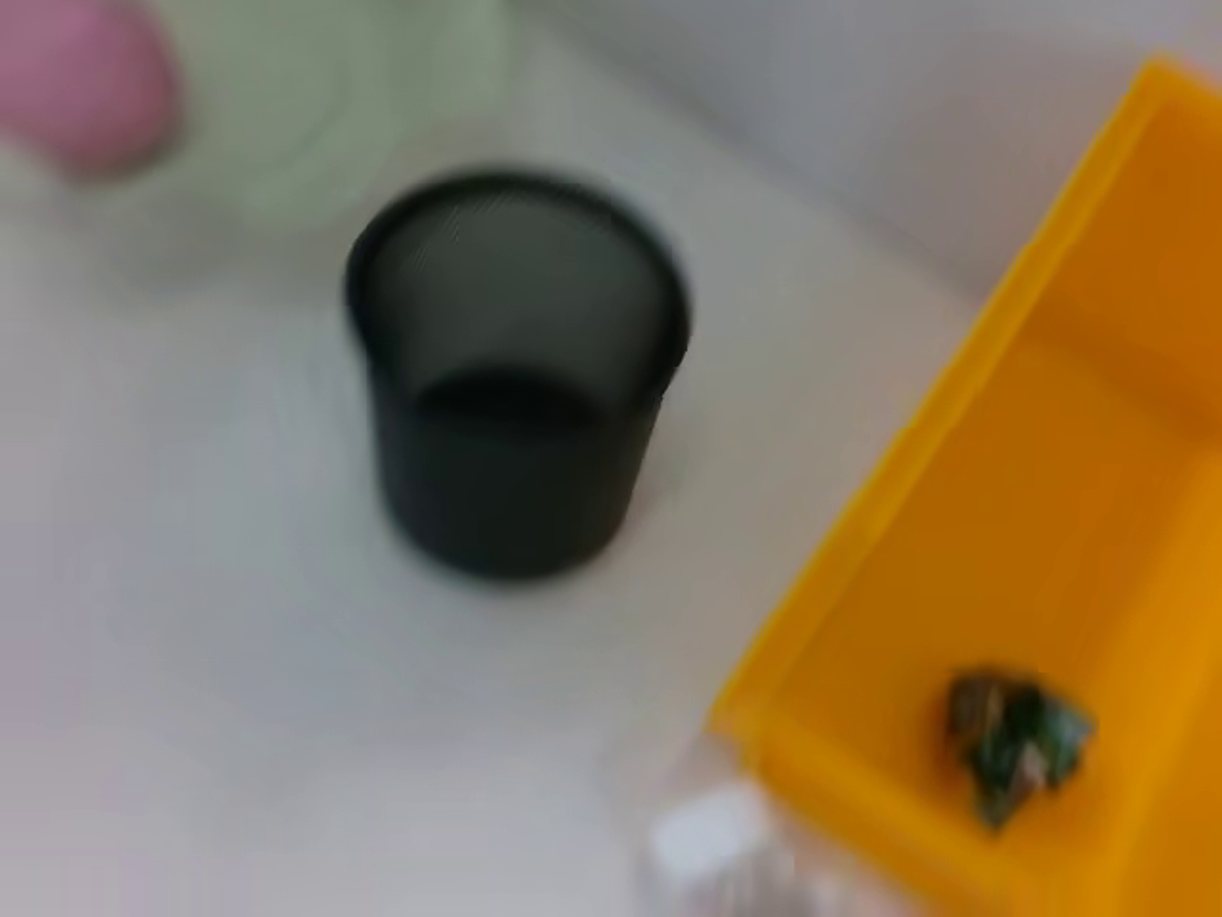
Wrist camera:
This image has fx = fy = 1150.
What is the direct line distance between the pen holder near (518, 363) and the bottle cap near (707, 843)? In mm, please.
approx 157 mm
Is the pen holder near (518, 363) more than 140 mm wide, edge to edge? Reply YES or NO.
NO
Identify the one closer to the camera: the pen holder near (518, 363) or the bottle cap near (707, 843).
Closer: the bottle cap
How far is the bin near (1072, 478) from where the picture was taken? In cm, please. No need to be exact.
The camera is 40 cm from the bin near (1072, 478).
